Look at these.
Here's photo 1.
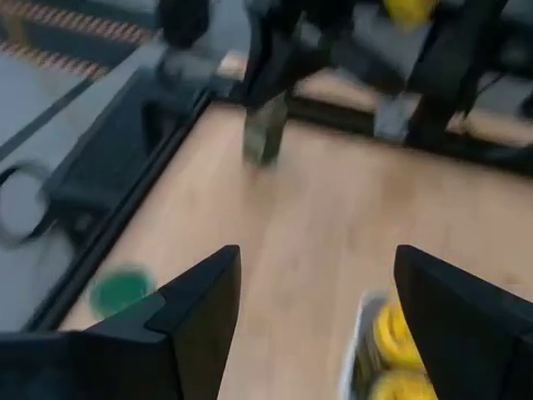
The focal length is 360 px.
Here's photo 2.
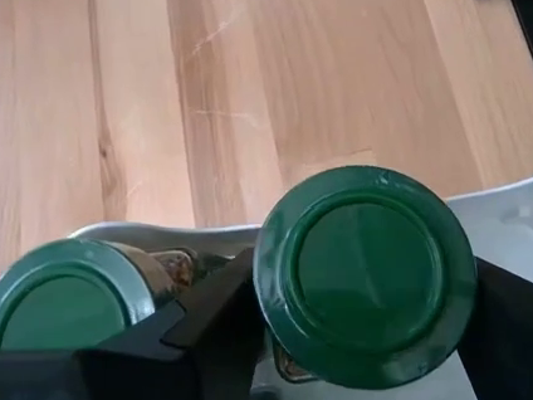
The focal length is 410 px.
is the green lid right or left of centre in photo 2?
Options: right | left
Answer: right
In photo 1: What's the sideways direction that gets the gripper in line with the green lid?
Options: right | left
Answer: left
